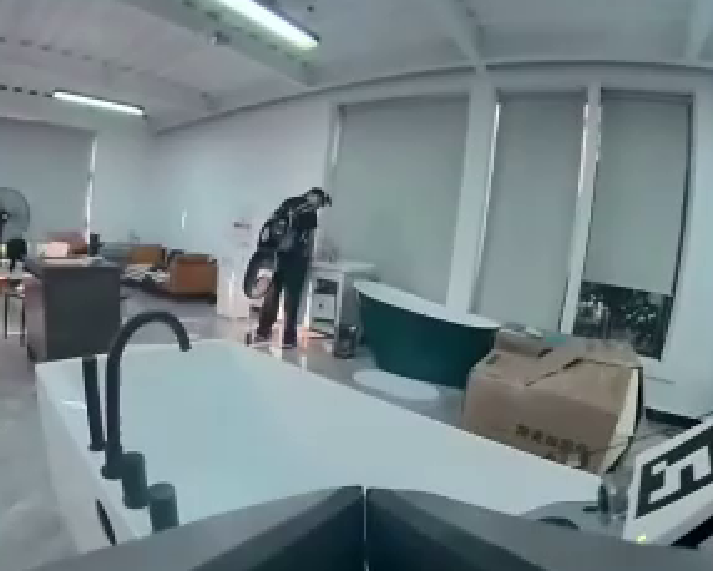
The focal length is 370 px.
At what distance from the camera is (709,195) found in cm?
233.6

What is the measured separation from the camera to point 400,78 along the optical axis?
149.13 inches

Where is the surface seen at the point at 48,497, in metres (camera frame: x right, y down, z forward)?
(-1.262, 0.846, 1.154)

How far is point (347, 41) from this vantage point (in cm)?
344.0

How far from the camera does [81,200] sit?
17.826 feet

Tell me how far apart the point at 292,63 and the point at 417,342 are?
3387 mm

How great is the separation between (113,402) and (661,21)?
380.8 centimetres

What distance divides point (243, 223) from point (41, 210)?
357.3cm

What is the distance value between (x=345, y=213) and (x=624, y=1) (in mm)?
3316

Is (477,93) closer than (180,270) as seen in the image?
Yes

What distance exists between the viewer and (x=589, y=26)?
2426 millimetres

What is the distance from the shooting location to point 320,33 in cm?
331.3

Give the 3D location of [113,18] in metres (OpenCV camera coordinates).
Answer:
(-2.342, -2.605, 2.883)

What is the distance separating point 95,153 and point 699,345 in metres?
8.05

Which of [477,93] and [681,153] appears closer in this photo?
[681,153]

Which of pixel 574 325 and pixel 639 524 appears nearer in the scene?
pixel 639 524

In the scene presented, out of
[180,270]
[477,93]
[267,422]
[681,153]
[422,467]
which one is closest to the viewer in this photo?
[422,467]

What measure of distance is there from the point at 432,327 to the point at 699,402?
2441mm

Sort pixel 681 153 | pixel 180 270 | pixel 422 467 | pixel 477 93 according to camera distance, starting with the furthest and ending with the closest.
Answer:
pixel 180 270 > pixel 477 93 > pixel 681 153 > pixel 422 467

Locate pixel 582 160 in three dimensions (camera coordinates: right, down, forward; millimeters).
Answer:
(1967, -1114, 2944)

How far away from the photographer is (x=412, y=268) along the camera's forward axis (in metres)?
3.91

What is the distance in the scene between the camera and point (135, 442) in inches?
41.35

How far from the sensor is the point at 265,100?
4.66 meters
